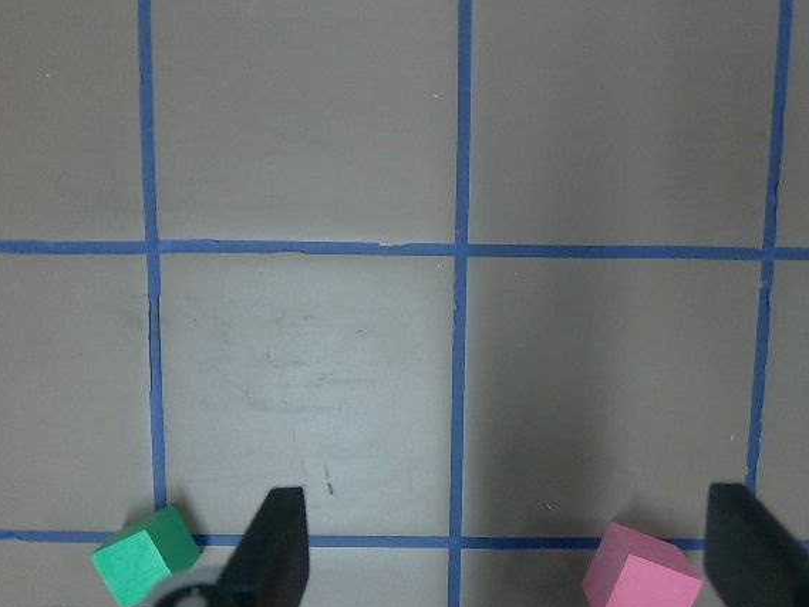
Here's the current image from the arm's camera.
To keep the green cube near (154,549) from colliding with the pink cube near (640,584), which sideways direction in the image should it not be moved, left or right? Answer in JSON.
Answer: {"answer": "right"}
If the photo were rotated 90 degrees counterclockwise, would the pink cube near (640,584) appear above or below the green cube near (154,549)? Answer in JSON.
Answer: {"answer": "above"}
